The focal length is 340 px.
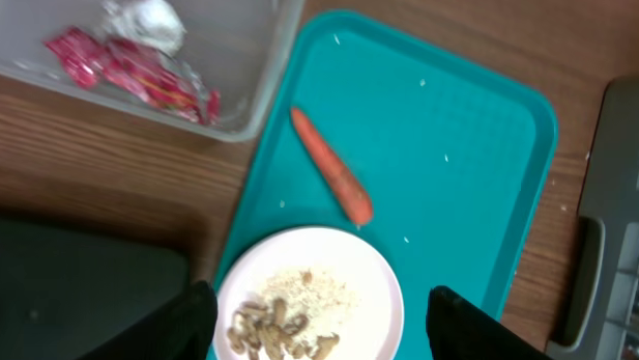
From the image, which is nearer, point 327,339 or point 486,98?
point 327,339

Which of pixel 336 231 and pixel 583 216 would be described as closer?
pixel 336 231

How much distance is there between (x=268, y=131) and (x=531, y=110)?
29.0cm

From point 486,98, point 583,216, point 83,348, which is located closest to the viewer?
point 83,348

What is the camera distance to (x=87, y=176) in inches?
12.08

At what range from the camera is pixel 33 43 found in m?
0.292

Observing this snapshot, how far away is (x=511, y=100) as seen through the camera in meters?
0.366

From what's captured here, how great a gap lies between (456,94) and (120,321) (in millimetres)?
401

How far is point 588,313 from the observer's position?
14.21 inches

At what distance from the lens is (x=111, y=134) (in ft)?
1.011

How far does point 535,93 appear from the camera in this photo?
0.357m

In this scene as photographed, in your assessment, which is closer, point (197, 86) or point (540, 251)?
point (197, 86)

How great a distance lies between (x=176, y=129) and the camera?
1.038ft

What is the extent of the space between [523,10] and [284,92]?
11.25 inches

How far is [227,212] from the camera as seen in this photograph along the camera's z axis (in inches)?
12.93

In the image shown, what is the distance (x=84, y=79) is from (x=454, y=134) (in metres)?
0.343

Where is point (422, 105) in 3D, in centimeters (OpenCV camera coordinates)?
(10.7, -7.8, 35.1)

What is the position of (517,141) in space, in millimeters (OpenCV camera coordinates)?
(222, -43, 372)

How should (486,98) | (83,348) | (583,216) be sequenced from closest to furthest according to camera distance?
(83,348), (486,98), (583,216)

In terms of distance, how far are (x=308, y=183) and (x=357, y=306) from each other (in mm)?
135

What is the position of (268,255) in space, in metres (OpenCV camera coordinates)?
(-0.049, 0.073, 0.325)

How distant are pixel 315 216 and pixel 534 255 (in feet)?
0.872

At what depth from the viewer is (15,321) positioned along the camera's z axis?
0.298 m
